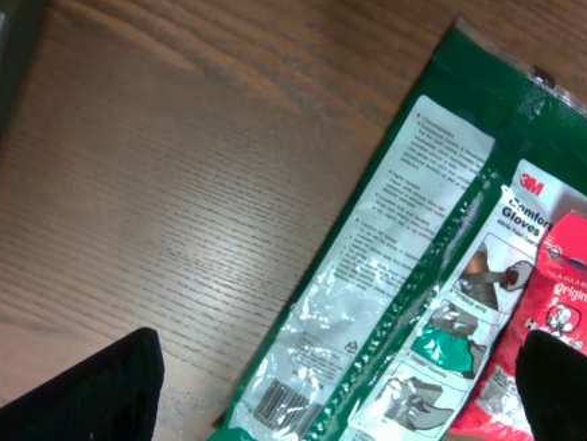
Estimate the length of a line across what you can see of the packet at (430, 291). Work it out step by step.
True size ≈ 11.8 cm
Opposite edges: (333, 229), (495, 334)
Apparent size = √((495 - 333)² + (334 - 229)²) = 193 px
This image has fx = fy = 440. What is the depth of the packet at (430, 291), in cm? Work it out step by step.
Depth = focal length × true size / apparent size = 440 × 11.8 / 193 = 26.9 cm
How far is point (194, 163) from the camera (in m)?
0.256
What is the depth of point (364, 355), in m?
0.271
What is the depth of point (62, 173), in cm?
25.5
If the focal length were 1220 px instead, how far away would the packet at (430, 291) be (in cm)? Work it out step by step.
Depth = focal length × true size / apparent size = 1220 × 11.8 / 193 = 74.6 cm
